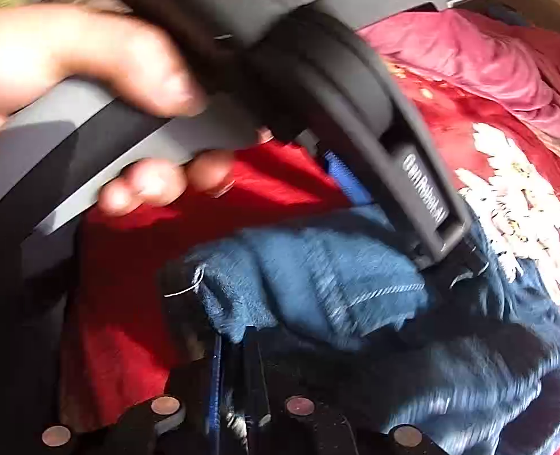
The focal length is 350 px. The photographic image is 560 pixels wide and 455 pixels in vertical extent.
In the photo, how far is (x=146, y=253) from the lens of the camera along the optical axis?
7.05 inches

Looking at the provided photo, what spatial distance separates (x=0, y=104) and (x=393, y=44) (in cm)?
56.6

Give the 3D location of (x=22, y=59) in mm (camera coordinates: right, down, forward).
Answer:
(-71, -50, 71)

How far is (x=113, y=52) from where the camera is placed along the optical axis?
80 millimetres

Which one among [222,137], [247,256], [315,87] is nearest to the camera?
[315,87]

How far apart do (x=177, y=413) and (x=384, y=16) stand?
120 mm

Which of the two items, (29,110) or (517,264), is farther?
(517,264)

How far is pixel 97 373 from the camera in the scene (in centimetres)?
15.9

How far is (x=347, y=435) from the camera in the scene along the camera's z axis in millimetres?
65

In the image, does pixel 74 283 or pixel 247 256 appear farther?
pixel 74 283

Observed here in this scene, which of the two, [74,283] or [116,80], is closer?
[116,80]

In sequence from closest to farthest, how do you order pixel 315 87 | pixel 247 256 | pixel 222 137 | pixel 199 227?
pixel 315 87, pixel 222 137, pixel 247 256, pixel 199 227

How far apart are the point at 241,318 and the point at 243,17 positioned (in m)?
0.099

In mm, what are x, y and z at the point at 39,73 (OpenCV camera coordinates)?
(-68, -47, 77)

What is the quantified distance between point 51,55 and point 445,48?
625 mm

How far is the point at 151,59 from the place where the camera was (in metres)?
0.084

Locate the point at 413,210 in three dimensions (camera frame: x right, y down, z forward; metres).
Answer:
(0.039, -0.005, 0.097)

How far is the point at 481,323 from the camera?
0.136 m

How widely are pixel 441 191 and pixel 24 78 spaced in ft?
0.424

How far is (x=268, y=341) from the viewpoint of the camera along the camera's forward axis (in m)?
0.132

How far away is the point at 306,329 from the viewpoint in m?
0.135

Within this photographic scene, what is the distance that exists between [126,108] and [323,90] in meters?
0.062

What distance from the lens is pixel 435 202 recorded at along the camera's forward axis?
0.100 metres
